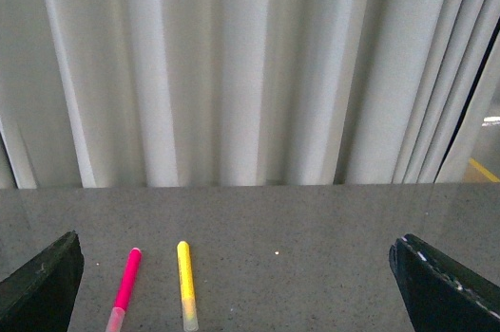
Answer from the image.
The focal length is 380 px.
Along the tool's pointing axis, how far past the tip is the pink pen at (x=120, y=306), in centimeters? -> about 21.2 centimeters
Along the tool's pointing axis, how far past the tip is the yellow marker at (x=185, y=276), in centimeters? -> about 25.5 centimeters
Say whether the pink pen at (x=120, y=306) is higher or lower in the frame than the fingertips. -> lower
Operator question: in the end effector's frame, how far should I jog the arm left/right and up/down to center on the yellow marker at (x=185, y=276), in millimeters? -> 26 millimeters to the left, then 287 millimeters down
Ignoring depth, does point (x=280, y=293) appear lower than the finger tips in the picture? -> yes
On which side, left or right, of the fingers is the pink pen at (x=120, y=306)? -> left
